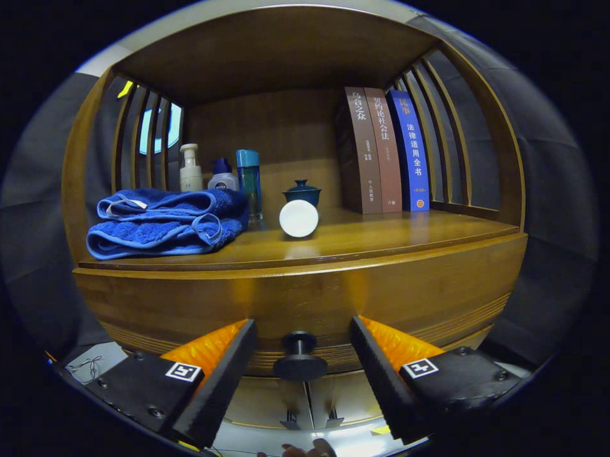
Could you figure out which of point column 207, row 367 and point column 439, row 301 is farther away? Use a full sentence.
Of point column 207, row 367 and point column 439, row 301, the more distant from the viewpoint is point column 439, row 301.

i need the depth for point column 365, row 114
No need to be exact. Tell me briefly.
Point column 365, row 114 is at a depth of 28 cm.

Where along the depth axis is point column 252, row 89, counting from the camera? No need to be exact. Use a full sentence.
The distance from the camera to point column 252, row 89 is 39 cm.

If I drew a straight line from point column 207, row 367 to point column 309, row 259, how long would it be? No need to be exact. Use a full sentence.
The estimated distance from point column 309, row 259 to point column 207, row 367 is 10 cm.

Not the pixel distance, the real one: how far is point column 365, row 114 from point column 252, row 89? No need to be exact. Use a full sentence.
The distance separating point column 365, row 114 and point column 252, row 89 is roughly 31 cm.

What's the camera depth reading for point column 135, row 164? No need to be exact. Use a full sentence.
The distance between the lens and point column 135, row 164 is 25 cm.

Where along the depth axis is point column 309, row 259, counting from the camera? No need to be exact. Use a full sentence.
Seen from the camera, point column 309, row 259 lies at a depth of 13 cm.

